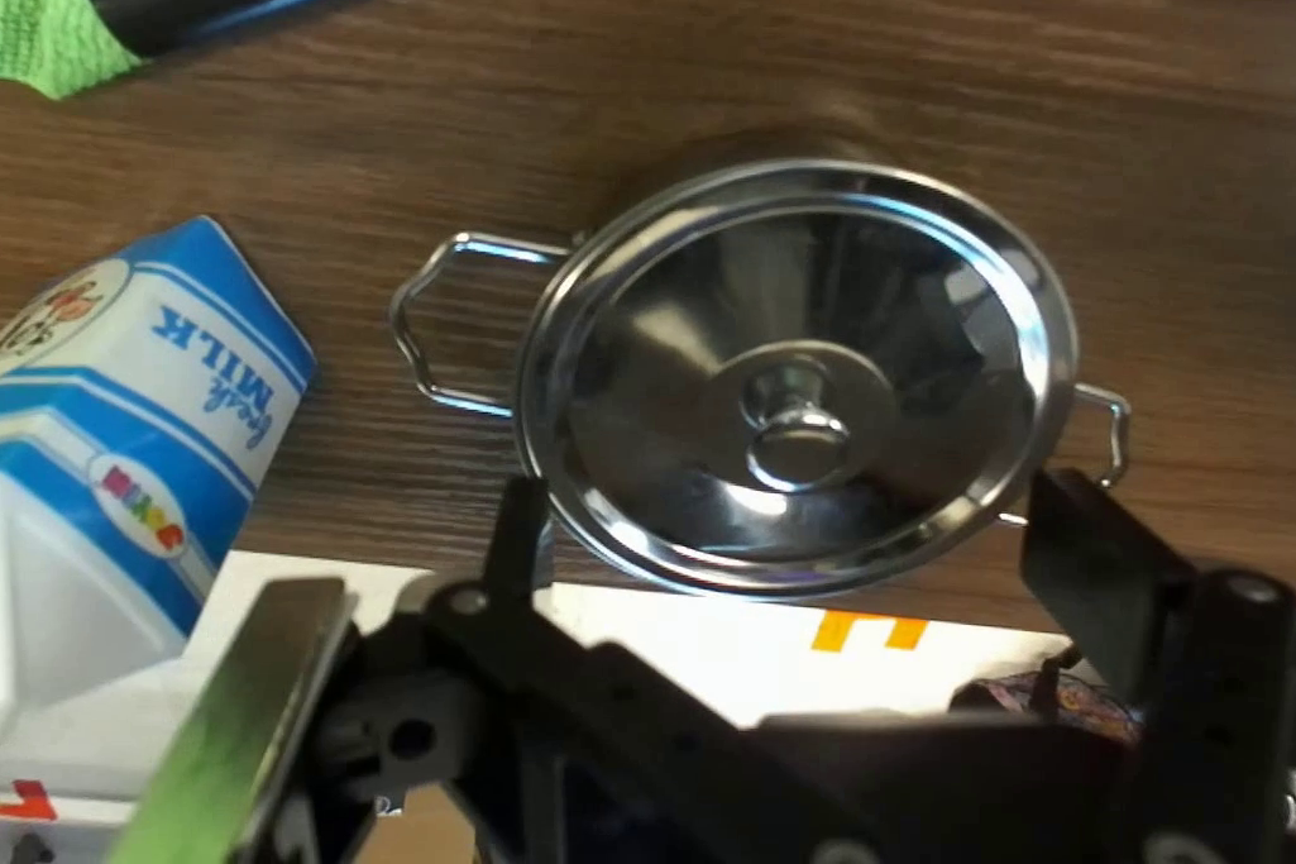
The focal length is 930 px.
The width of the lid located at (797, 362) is 4.1 in.
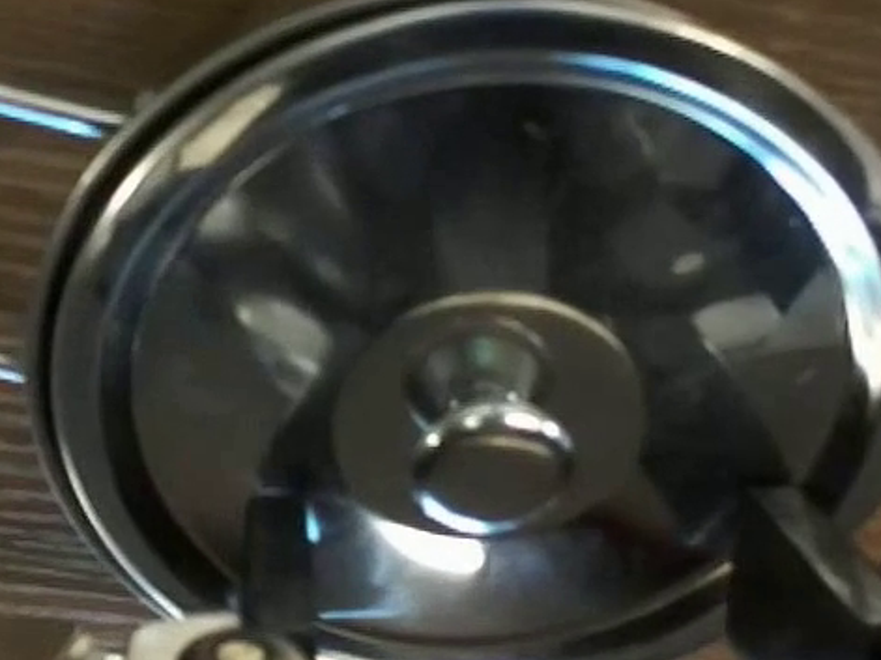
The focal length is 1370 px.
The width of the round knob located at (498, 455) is 0.8 in.
